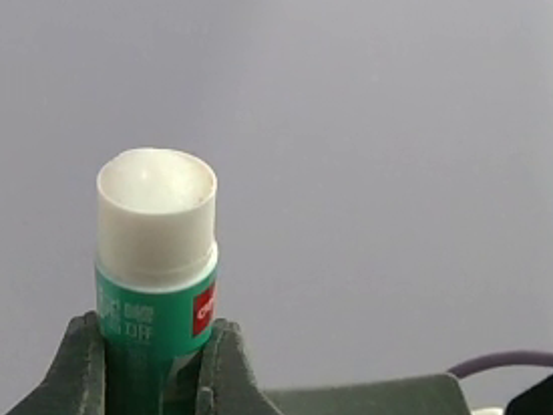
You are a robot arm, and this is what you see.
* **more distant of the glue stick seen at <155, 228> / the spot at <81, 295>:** the spot at <81, 295>
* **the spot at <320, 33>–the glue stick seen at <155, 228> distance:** 661mm
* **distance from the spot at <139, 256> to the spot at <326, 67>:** 654mm
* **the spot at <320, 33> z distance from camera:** 750mm
